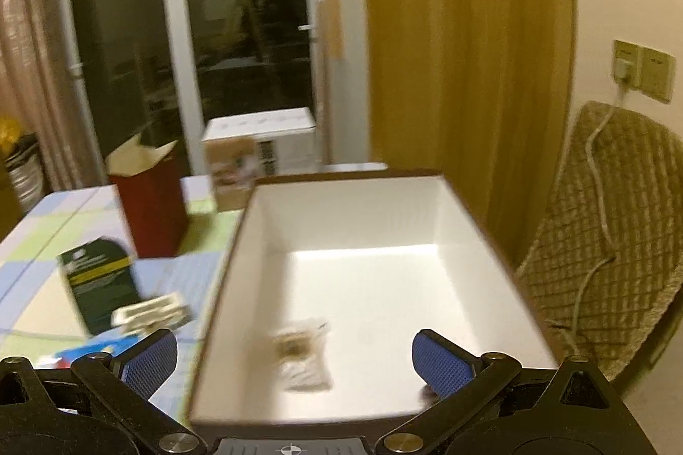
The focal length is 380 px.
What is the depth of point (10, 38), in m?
1.218
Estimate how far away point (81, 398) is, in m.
0.072
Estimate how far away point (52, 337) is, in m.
0.419
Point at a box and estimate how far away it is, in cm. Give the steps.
Position in the image: (253, 146)
Endpoints: (208, 166), (316, 151)
Apparent span = √((316 - 208)² + (166 - 151)²) = 109 px
Real span ≈ 17.5 cm
Depth = focal length × real span / apparent span = 380 × 17.5 / 109 = 61.0 cm
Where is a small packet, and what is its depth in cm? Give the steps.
Position in the image: (298, 343)
Endpoints: (276, 356), (323, 353)
Apparent span = √((323 - 276)² + (356 - 353)²) = 47 px
Real span ≈ 4.4 cm
Depth = focal length × real span / apparent span = 380 × 4.4 / 47 = 35.6 cm
